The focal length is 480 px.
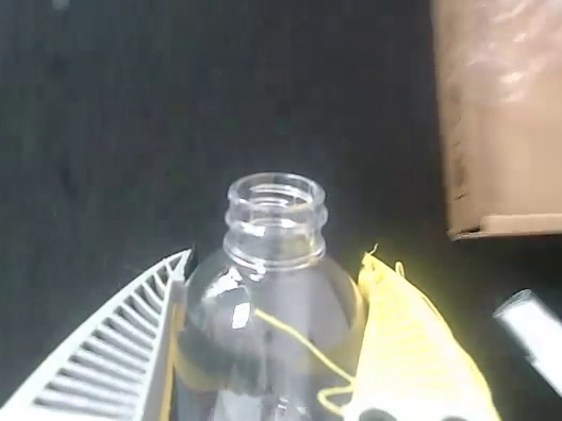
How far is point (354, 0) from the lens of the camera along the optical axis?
0.25 meters

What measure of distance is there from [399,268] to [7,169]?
0.22m

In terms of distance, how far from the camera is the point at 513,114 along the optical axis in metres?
0.24

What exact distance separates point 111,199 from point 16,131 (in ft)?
0.23

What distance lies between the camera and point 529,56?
0.782 ft

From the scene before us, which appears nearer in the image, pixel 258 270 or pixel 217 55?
pixel 258 270

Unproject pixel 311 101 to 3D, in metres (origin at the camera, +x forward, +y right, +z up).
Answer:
(0.249, 0.016, 0.056)

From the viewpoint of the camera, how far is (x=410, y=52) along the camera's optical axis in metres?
0.25

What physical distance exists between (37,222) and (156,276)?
0.580 feet

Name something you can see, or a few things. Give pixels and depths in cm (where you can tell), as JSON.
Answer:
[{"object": "clear bottle", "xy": [275, 309]}, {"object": "cardboard box", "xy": [519, 96], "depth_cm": 23.8}]

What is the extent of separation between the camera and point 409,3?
9.82 inches

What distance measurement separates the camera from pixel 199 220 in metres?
0.25

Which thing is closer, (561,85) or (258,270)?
(258,270)

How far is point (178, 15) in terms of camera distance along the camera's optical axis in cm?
26.3

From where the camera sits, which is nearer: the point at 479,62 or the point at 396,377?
the point at 396,377

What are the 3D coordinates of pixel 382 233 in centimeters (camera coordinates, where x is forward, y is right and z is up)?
(23.7, 4.9, -1.1)

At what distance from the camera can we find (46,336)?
0.819 ft

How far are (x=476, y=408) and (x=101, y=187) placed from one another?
222 mm
